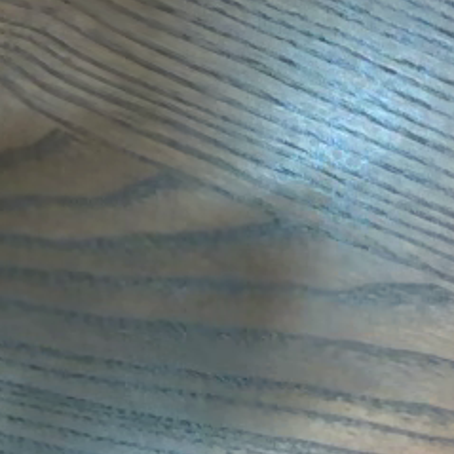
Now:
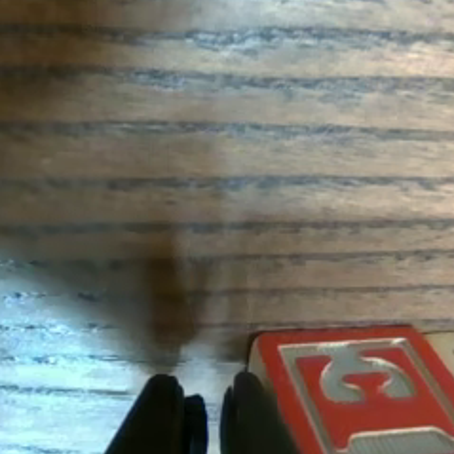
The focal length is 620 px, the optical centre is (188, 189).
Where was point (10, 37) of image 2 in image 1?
out of view
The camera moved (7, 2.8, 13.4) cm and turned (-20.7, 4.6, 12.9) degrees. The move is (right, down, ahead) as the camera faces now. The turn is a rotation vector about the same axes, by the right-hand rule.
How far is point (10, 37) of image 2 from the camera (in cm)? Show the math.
Same point in image 1: out of view, so can't triangulate
Depth by eye ≈ 7.4 cm
